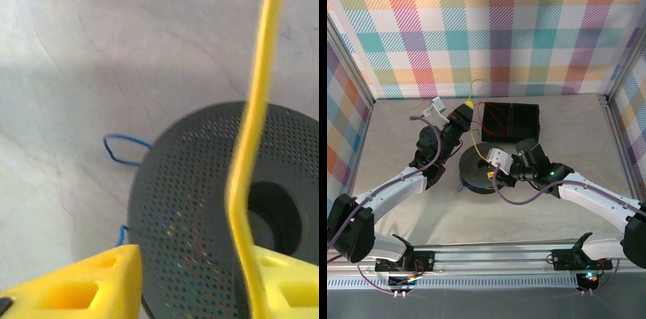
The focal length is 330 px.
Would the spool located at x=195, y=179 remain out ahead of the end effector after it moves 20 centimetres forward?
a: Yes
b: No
b
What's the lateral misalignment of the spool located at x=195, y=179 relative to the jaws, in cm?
right 0.7 centimetres
